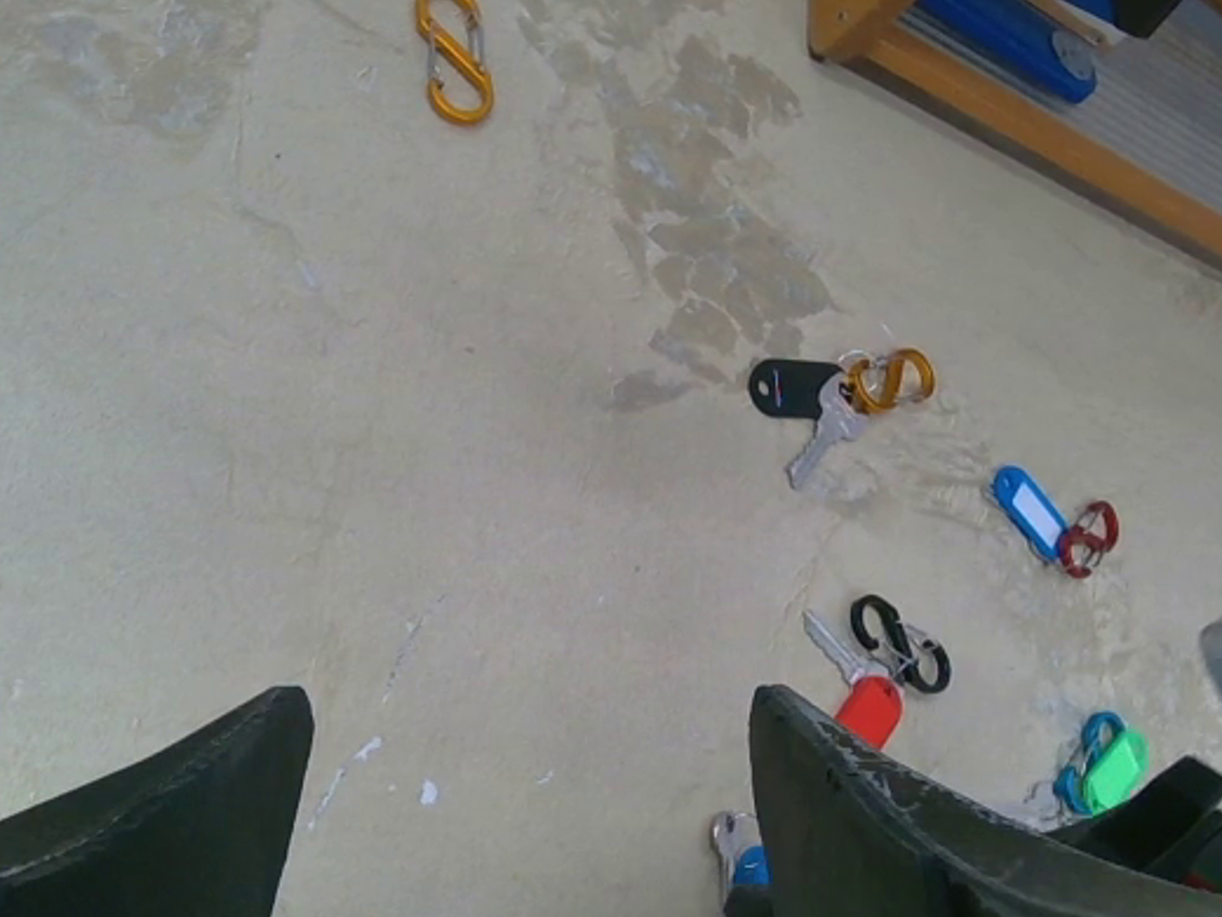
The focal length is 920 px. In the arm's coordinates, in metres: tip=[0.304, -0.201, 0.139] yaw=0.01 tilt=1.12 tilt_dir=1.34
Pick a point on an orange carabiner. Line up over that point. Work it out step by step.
Orange carabiner: pixel (442, 45)
Where the gripper would land: (348, 732)
Gap right in the image ≈ 0.014 m
Gap up in the image ≈ 0.225 m
Image right, in the arm's axes = (cos(yaw), sin(yaw)) = (cos(0.01), sin(0.01)) = (1.000, 0.010)
Image up, in the arm's axes = (-sin(yaw), cos(yaw)) = (-0.010, 1.000)
Move = gap right · image right + gap up · image up = 0.014 · (1.000, 0.010) + 0.225 · (-0.010, 1.000) = (0.012, 0.225) m
Goal = tip + move = (0.304, -0.201) + (0.012, 0.225) = (0.316, 0.024) m
Length of the move = √(0.012² + 0.225²) = 0.225 m
Lined up before moving (within 0.02 m)? 0.225 ≥ 0.02, so no
